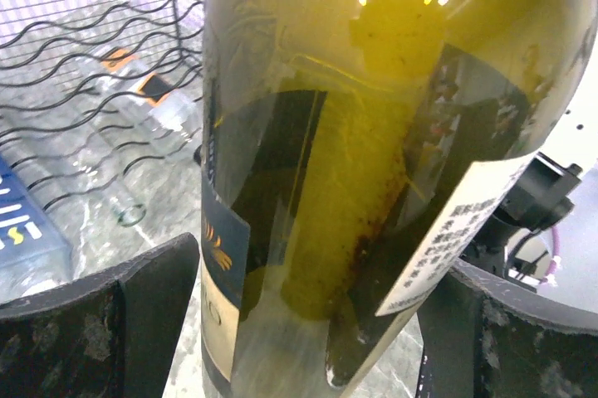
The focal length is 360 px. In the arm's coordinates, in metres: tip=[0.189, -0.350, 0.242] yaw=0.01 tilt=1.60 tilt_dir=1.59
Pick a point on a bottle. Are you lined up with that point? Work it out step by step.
Bottle: at (164, 114)
Going straight down, the gripper lands at: (263, 385)
Error right in the picture ≈ -0.147 m
Error up in the picture ≈ 0.257 m
Picture right, in the arm's axes = (cos(yaw), sin(yaw)) = (cos(0.01), sin(0.01)) = (1.000, 0.010)
Picture up, in the arm's axes = (-sin(yaw), cos(yaw)) = (-0.010, 1.000)
Move = error right · picture right + error up · picture up = -0.147 · (1.000, 0.010) + 0.257 · (-0.010, 1.000) = (-0.150, 0.256) m
New position = tip + move = (0.189, -0.350) + (-0.150, 0.256) = (0.039, -0.094) m
Distance to move = √((-0.150)² + 0.256²) = 0.297 m
Lined up (within 0.02 m)? 0.297 ≥ 0.02, so no
